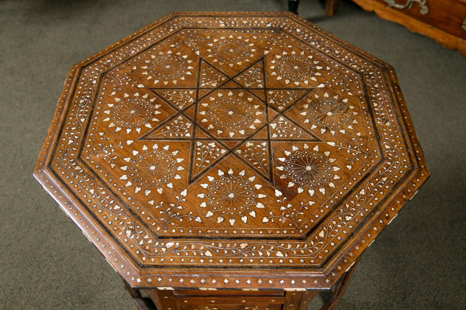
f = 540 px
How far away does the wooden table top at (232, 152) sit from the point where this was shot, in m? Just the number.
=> 0.858
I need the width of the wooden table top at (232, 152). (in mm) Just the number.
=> 600
